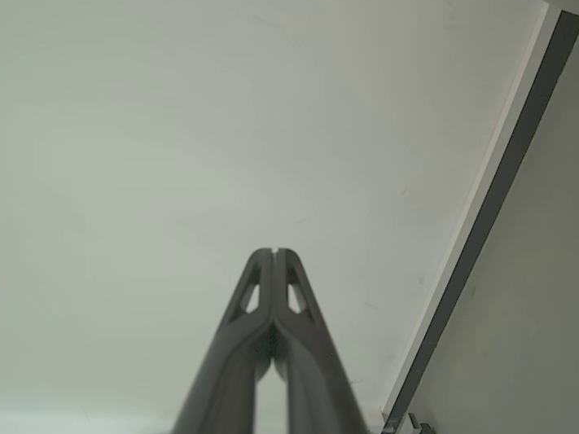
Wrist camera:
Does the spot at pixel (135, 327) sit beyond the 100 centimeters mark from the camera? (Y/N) N.
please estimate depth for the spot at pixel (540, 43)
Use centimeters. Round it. 60
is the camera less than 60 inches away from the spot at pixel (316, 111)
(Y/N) Y.
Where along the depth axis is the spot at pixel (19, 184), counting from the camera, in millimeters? 651
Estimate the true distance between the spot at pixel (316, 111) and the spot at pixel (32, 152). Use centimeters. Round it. 46
